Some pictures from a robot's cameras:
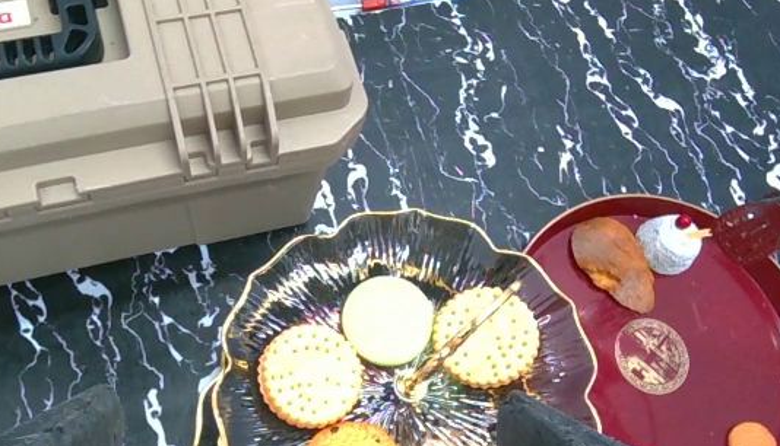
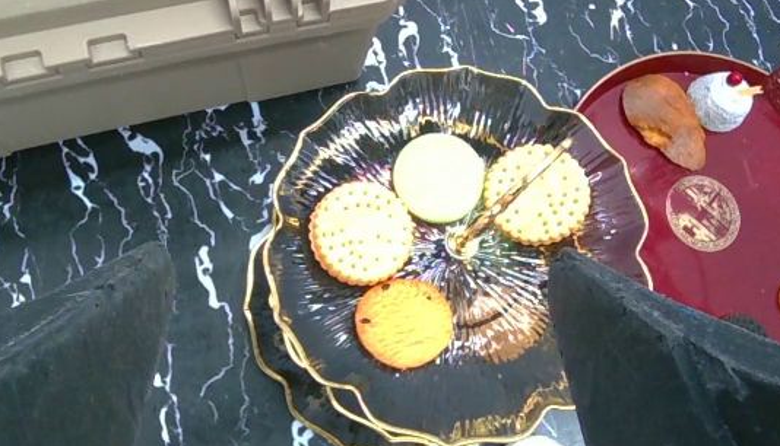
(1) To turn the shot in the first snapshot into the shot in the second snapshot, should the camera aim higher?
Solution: no
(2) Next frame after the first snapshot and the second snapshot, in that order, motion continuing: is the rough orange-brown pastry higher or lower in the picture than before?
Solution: higher
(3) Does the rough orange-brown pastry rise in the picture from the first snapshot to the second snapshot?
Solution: yes
